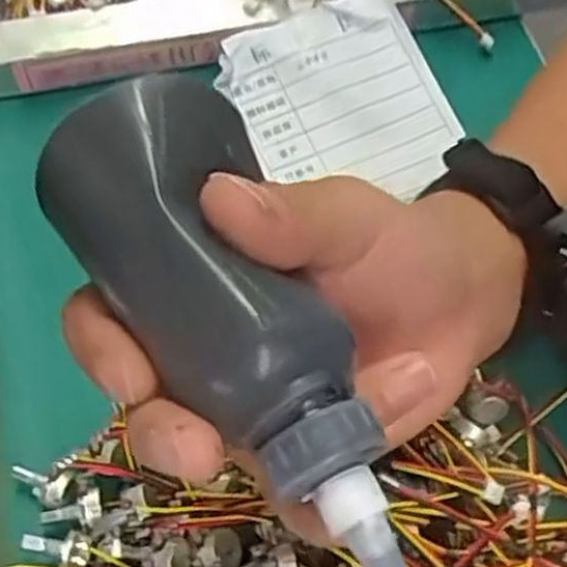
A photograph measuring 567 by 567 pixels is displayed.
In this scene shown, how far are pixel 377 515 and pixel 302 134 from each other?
0.28m

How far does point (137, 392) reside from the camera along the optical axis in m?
0.19

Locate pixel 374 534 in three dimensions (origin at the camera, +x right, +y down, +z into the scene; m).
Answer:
(0.020, 0.055, 0.177)

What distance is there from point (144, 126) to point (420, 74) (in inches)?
11.00

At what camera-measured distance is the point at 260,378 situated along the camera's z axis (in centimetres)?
18.3

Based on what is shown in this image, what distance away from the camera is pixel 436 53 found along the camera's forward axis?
0.47m

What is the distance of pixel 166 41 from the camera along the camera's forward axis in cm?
44.9

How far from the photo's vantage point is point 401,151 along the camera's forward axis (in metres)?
0.43

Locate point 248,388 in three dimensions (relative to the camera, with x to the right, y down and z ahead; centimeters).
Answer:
(-0.8, 2.4, 18.3)

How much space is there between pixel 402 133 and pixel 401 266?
0.20m

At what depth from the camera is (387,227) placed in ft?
0.77

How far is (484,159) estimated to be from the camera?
30.7 cm

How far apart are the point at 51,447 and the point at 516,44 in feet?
1.05

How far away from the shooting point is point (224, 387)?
0.18 metres

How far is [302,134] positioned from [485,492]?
0.22 m

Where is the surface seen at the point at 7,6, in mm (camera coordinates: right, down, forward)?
(-150, -148, 489)

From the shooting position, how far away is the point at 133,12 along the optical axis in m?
0.45
